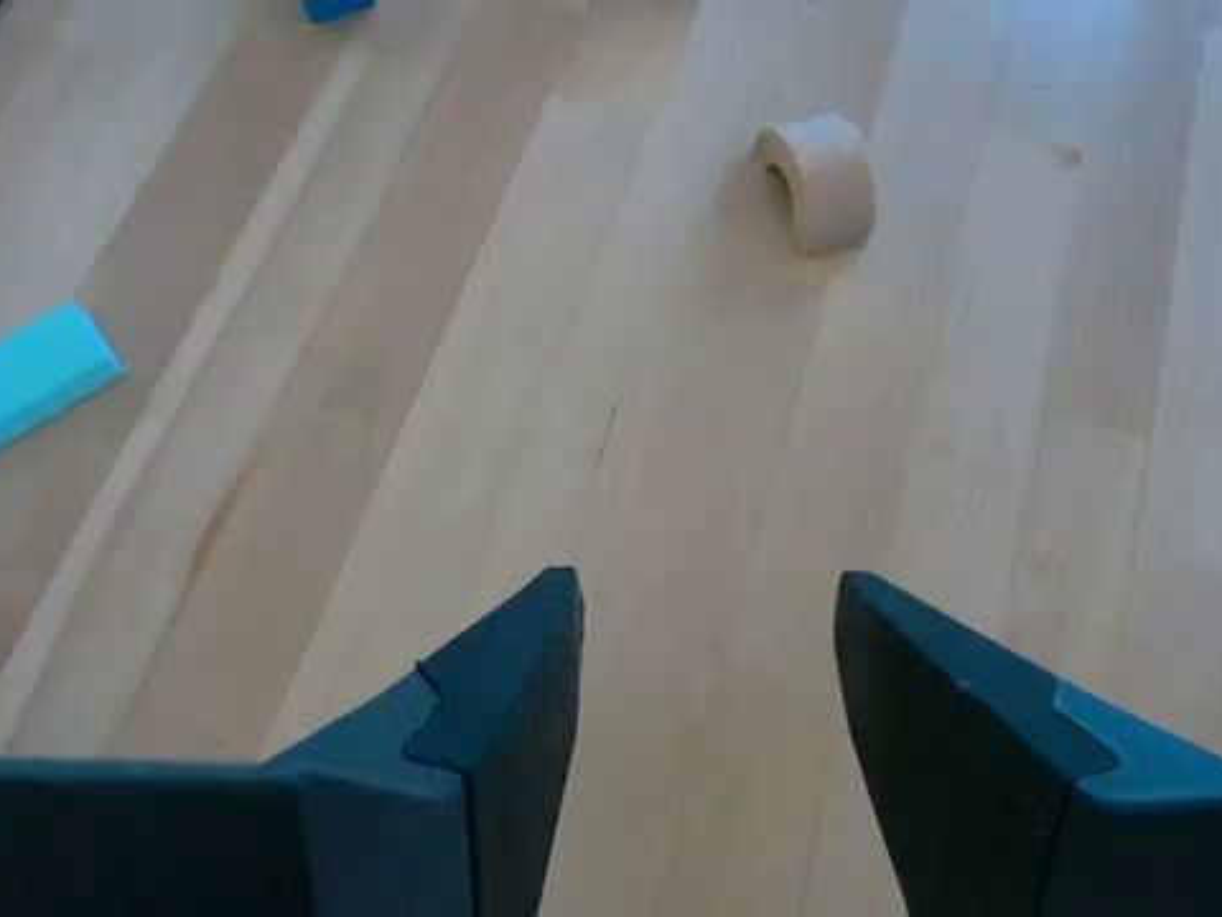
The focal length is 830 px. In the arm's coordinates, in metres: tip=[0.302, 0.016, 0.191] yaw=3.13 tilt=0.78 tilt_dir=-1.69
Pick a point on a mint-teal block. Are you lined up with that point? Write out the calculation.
Mint-teal block: pixel (19, 383)
Spot straight below the gripper: (608, 755)
Offset right in the image ≈ -0.217 m
Offset up in the image ≈ 0.124 m
Image right, in the arm's axes = (cos(yaw), sin(yaw)) = (cos(3.13), sin(3.13)) = (-1.000, 0.012)
Image up, in the arm's axes = (-sin(yaw), cos(yaw)) = (-0.012, -1.000)
Move = offset right · image right + offset up · image up = -0.217 · (-1.000, 0.012) + 0.124 · (-0.012, -1.000) = (0.216, -0.127) m
Goal = tip + move = (0.302, 0.016) + (0.216, -0.127) = (0.518, -0.111) m
Length of the move = √(0.216² + (-0.127)²) = 0.251 m
Lined up (within 0.02 m)? 0.251 ≥ 0.02, so no
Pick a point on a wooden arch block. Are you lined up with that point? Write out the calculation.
Wooden arch block: pixel (818, 177)
Spot straight below the gripper: (608, 755)
Offset right in the image ≈ 0.079 m
Offset up in the image ≈ 0.217 m
Image right, in the arm's axes = (cos(yaw), sin(yaw)) = (cos(3.13), sin(3.13)) = (-1.000, 0.012)
Image up, in the arm's axes = (-sin(yaw), cos(yaw)) = (-0.012, -1.000)
Move = offset right · image right + offset up · image up = 0.079 · (-1.000, 0.012) + 0.217 · (-0.012, -1.000) = (-0.082, -0.216) m
Goal = tip + move = (0.302, 0.016) + (-0.082, -0.216) = (0.220, -0.200) m
Length of the move = √((-0.082)² + (-0.216)²) = 0.231 m
Lined up (within 0.02 m)? 0.231 ≥ 0.02, so no
